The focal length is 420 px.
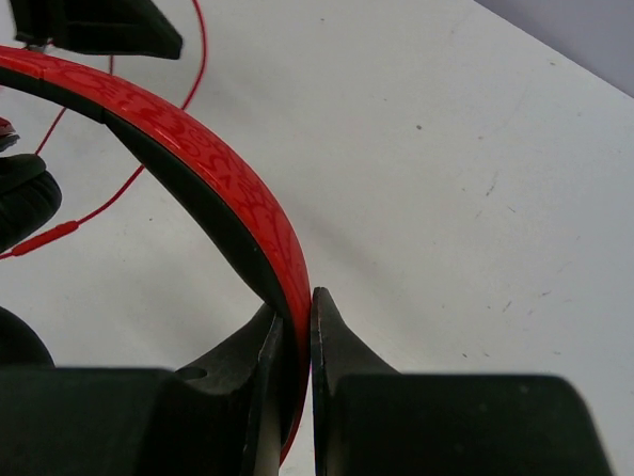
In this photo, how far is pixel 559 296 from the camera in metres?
0.426

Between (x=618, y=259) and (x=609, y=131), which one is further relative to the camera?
(x=609, y=131)

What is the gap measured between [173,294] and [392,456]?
42.8cm

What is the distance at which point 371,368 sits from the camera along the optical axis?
8.5 centimetres

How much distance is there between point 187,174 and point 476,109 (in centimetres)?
49.2

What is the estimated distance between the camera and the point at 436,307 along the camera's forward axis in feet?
1.390

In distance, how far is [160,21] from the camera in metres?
0.312

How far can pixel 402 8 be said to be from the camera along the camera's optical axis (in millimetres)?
577

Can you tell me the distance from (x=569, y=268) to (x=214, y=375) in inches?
18.11

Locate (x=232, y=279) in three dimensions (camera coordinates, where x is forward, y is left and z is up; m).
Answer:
(0.438, 0.089, -0.043)

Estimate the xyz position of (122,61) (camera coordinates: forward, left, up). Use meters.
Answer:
(0.548, 0.253, 0.229)

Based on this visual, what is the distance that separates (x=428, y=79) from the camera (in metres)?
0.531

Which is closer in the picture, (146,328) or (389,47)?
(146,328)

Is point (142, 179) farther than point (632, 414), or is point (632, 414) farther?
point (142, 179)

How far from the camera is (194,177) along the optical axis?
0.331ft

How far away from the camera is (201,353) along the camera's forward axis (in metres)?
0.410

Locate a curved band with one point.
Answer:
(192,138)

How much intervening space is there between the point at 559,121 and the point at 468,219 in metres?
0.184
